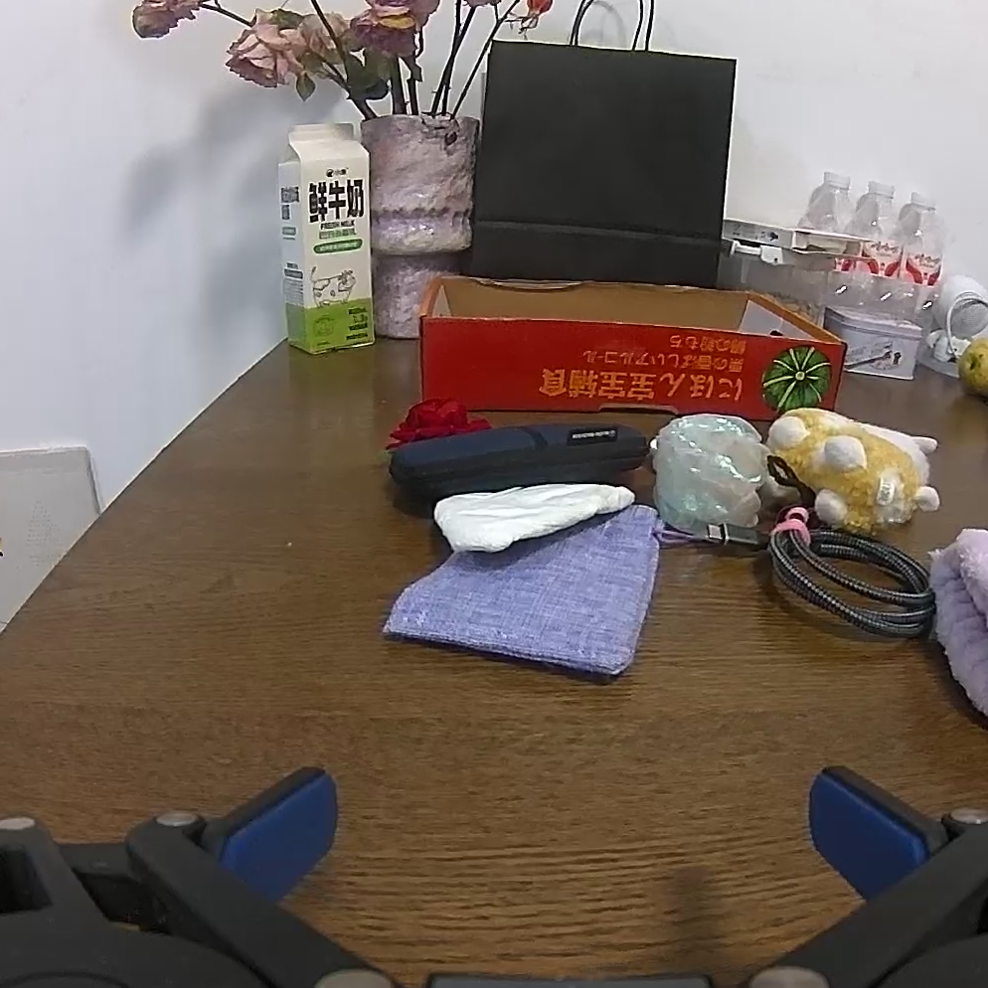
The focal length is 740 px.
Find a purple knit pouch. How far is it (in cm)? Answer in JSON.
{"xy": [566, 599], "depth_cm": 29.6}
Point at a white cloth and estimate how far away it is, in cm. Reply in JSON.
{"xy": [488, 519], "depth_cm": 32.1}
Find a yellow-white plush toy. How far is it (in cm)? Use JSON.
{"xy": [869, 474], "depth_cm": 34.4}
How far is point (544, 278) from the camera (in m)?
0.71
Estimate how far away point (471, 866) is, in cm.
20.2
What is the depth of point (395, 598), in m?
0.32
